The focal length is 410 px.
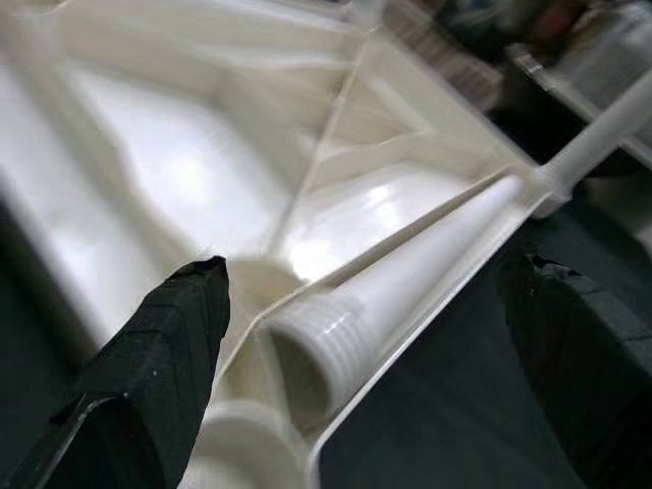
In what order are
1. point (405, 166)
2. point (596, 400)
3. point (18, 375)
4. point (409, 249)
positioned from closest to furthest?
point (596, 400)
point (18, 375)
point (409, 249)
point (405, 166)

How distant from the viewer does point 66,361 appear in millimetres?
142

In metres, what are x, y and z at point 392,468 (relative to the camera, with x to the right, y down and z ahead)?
(0.027, 0.095, 0.170)

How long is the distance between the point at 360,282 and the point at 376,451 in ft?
0.23

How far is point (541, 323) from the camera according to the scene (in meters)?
0.08

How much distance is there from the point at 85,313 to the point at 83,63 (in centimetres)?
15.4

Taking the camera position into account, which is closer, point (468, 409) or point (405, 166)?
point (468, 409)

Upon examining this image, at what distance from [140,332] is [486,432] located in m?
0.20

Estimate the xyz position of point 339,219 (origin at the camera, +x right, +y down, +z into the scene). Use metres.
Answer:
(0.007, -0.012, 0.243)

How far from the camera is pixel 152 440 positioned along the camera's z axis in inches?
2.38

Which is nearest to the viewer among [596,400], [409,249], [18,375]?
[596,400]

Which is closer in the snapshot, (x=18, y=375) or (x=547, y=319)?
(x=547, y=319)

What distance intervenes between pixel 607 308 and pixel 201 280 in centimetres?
7.7

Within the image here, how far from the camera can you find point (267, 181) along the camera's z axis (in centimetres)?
23.8

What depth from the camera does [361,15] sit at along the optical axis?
18.60 inches

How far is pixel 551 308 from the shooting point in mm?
79

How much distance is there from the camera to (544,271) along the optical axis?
3.39 inches

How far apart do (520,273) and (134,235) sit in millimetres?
149

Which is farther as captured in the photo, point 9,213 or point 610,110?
point 610,110

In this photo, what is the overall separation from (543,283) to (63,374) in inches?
5.90

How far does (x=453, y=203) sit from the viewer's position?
256 millimetres

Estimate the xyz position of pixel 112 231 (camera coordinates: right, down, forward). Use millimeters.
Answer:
(-88, -3, 168)

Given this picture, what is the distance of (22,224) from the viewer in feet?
0.50
